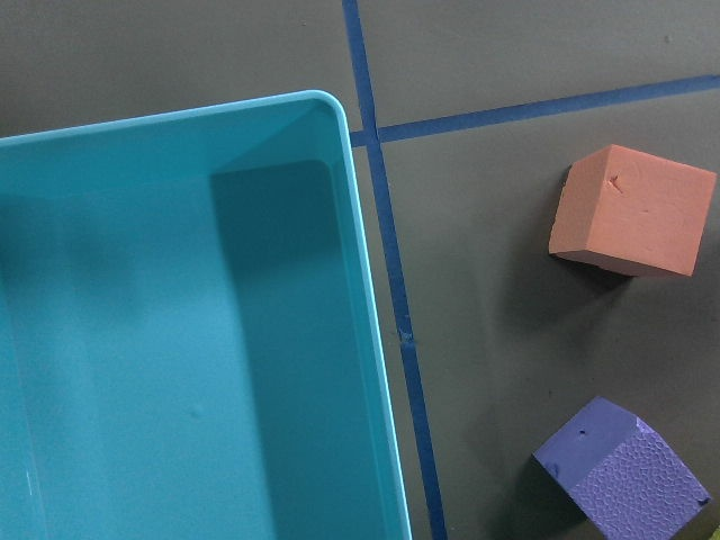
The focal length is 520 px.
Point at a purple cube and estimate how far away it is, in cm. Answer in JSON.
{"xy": [624, 466], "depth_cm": 29.9}
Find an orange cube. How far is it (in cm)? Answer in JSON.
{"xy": [632, 209], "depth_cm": 29.8}
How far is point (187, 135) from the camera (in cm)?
26.2
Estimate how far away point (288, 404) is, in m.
0.347
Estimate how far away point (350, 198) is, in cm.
24.7
